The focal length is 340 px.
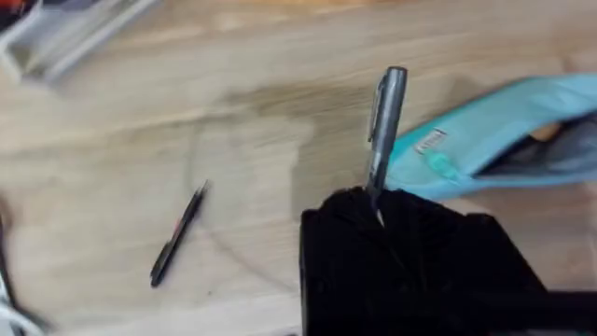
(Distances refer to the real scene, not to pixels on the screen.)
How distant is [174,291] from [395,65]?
1.259 ft

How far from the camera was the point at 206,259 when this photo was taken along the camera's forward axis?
1.383ft

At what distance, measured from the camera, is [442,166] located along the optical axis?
0.319 metres

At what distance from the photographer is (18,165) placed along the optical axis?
1.353 feet

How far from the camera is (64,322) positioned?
1.412 feet

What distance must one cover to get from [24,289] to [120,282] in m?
0.123

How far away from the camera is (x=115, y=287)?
16.76 inches

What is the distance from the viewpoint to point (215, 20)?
15.45 inches

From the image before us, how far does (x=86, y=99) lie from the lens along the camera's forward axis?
40.4 cm

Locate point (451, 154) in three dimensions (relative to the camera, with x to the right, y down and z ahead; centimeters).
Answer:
(14.8, -1.6, 32.2)

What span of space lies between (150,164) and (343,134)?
0.235m

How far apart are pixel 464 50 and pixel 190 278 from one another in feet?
1.399

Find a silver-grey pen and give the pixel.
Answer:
(384, 131)

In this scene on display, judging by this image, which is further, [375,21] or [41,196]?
[41,196]

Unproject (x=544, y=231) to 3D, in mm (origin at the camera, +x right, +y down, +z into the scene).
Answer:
(304, 74, 415)

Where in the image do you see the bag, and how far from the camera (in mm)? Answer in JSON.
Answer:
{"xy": [505, 140], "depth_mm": 305}

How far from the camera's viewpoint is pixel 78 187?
1.360 feet
